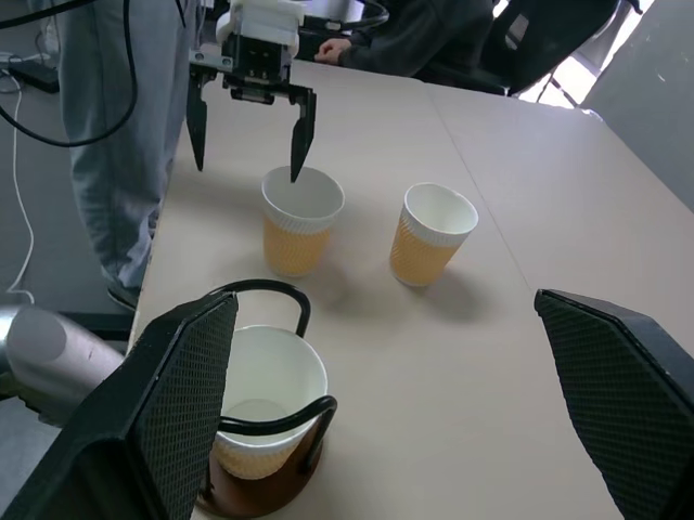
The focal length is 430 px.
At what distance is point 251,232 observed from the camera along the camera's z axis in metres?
0.443

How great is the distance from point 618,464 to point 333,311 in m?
0.332

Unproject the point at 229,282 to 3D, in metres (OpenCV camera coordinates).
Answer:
(-0.103, 0.021, 0.396)

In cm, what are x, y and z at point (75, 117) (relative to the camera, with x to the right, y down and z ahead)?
(-49.9, -26.6, 79.5)

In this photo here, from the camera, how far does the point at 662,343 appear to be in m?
0.070

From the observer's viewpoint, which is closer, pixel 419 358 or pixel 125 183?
pixel 419 358

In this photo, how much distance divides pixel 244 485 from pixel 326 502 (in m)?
0.058

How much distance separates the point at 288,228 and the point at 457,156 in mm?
384

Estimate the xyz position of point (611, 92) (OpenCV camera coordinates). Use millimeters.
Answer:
(579, -358, 908)

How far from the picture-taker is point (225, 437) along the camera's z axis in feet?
0.704

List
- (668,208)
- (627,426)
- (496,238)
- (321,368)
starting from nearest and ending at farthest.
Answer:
1. (627,426)
2. (321,368)
3. (496,238)
4. (668,208)

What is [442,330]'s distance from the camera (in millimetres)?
415

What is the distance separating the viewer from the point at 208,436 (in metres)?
0.083

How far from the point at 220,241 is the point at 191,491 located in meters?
0.370

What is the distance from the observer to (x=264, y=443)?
23.1cm

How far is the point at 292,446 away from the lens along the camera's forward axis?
0.240 m

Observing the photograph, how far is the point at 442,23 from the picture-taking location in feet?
3.264

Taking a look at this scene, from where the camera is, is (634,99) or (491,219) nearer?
(491,219)

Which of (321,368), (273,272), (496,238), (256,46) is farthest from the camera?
(496,238)

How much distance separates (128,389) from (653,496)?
8.1 cm

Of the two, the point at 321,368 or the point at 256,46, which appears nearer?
the point at 321,368

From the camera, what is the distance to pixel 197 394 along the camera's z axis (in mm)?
78
